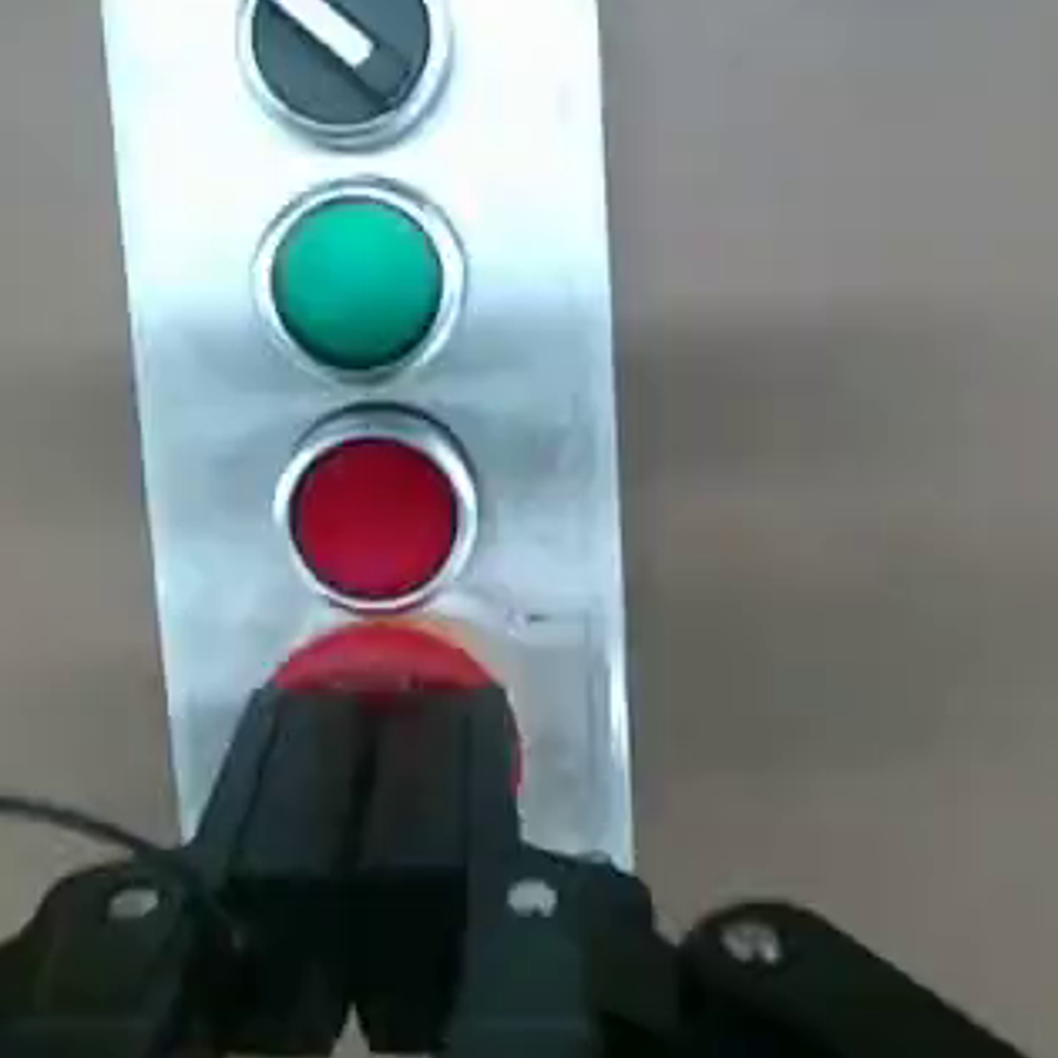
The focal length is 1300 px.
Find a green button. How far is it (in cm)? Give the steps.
Position in the image: (361, 273)
Edges: (356, 196), (356, 371)
Apparent size = 371 − 196 = 175 px
Real size ≈ 2.4 cm
Depth = focal length × real size / apparent size = 1300 × 2.4 / 175 = 17.8 cm
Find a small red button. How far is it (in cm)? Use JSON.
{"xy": [374, 512], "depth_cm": 18.3}
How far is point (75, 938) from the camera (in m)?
0.098
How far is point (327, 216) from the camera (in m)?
0.179
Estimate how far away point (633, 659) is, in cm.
26.7
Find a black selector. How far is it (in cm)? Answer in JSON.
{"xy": [340, 38], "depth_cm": 17.3}
